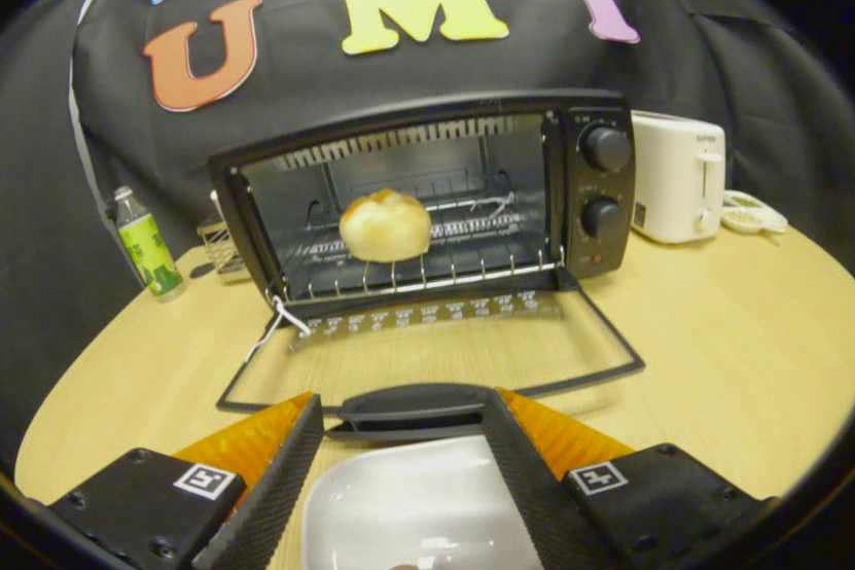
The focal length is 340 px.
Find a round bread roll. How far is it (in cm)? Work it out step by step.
Pixel: (385, 225)
Edges: (342, 238), (429, 215)
Span in pixels = sqrt((429 - 342)**2 + (238 - 215)**2) = 90 px
Actual span ~ 6.9 cm
Depth = focal length * actual span / span in pixels = 340 * 6.9 / 90 = 26.1 cm
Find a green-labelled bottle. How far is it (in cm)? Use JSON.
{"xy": [146, 244], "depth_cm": 37.9}
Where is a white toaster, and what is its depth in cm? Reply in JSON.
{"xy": [678, 178], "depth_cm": 24.3}
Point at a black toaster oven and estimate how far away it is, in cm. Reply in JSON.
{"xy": [437, 201], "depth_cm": 43.1}
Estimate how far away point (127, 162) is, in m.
0.551
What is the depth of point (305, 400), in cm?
13.6
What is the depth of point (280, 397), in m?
0.226
